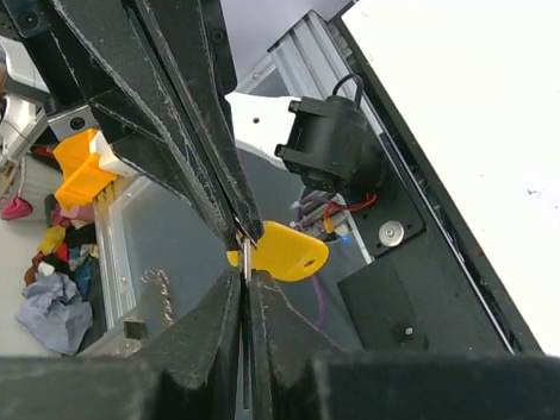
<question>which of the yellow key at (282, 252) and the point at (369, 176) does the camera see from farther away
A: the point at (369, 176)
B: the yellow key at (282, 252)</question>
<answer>A</answer>
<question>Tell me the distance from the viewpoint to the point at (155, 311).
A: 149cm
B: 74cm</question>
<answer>B</answer>
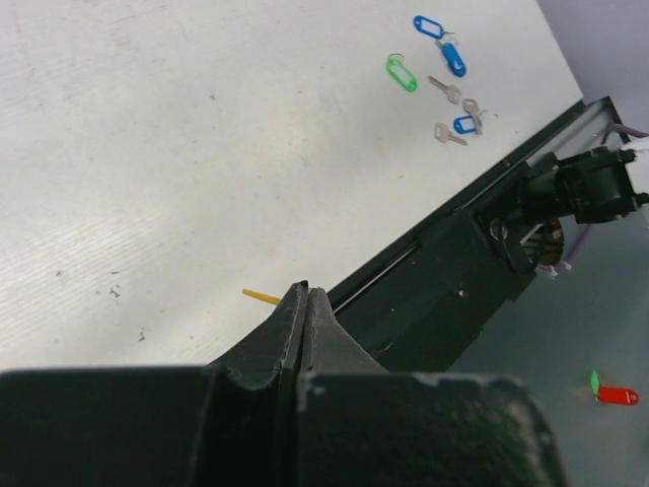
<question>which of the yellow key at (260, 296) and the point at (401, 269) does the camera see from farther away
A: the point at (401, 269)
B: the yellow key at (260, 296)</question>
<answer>A</answer>
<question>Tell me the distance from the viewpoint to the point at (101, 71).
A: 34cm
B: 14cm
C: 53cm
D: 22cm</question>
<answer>A</answer>
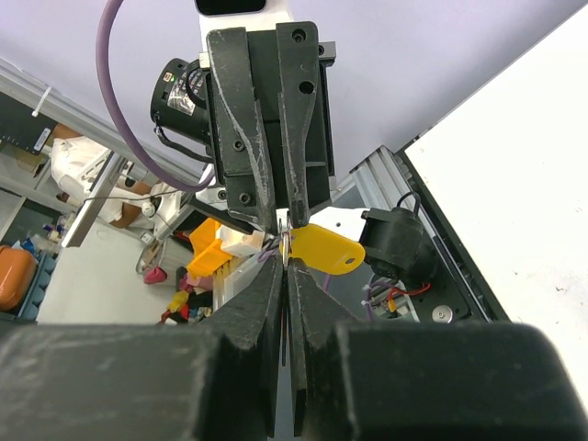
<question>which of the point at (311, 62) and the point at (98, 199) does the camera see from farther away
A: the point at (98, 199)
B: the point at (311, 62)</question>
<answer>A</answer>
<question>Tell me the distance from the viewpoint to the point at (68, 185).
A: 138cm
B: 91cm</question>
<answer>A</answer>
